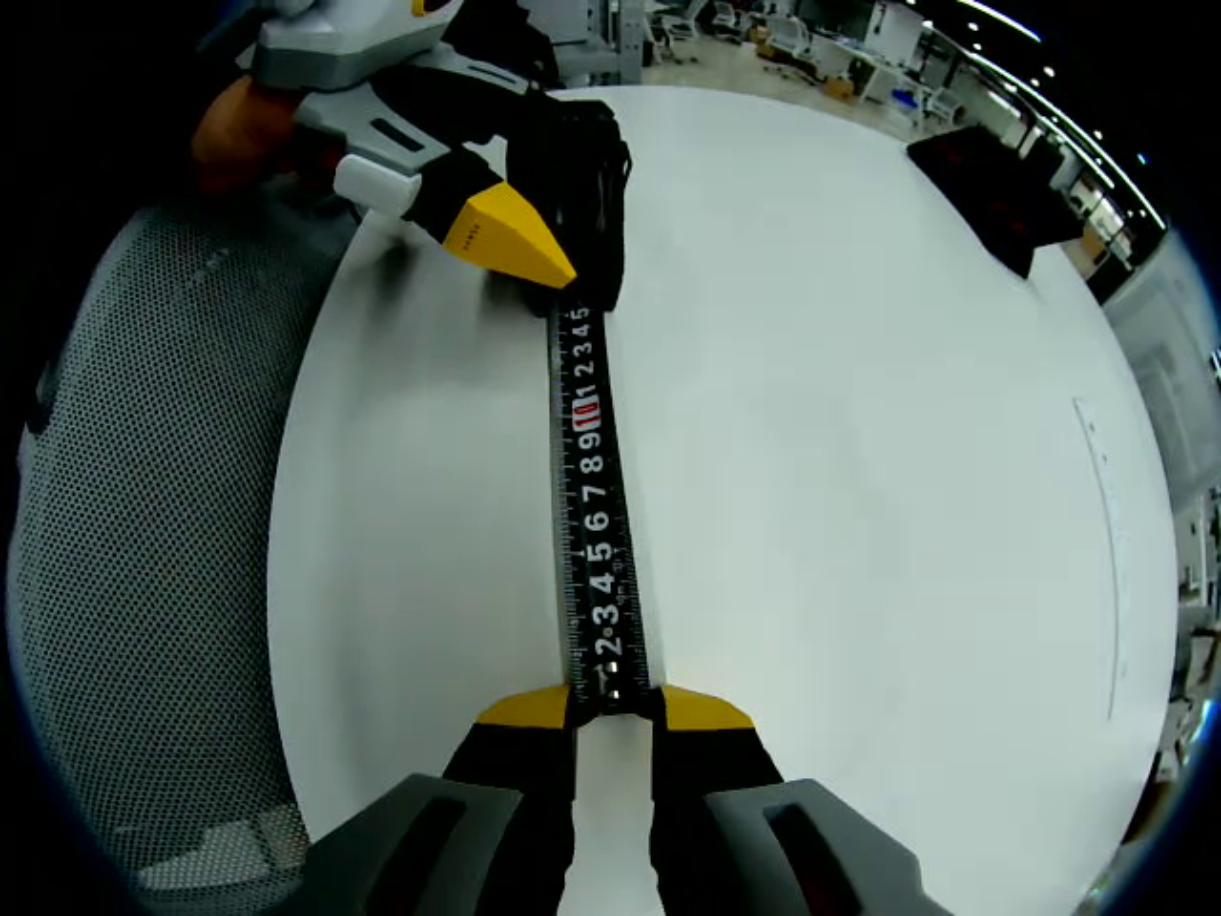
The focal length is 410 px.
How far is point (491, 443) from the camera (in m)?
0.150
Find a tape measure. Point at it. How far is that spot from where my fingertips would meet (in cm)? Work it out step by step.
Where the fingertips would meet: pixel (625, 670), depth ≈ 12.5 cm
Tape measure: pixel (600, 596), depth ≈ 11.6 cm
Ahead = object depth - fingertip depth = 11.6 - 12.5 = -0.9 cm
Right of the fingertips ≈ -0.8 cm
Down from the fingertips ≈ -2.9 cm
Total distance = sqrt(ahead^2 + right^2 + down^2) = sqrt((-0.9)^2 + (-0.8)^2 + (-2.9)^2) = 3.1 cm
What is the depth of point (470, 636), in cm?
13.0
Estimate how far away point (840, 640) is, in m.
0.129
